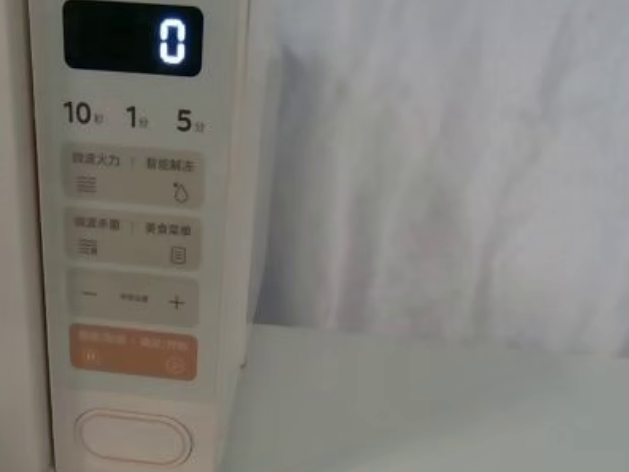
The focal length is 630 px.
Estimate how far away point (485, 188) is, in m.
0.561
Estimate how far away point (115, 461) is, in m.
0.307
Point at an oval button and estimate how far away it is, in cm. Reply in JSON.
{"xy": [111, 434], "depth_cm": 30.1}
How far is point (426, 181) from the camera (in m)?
0.564
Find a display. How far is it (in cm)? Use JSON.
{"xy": [121, 37], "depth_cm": 23.0}
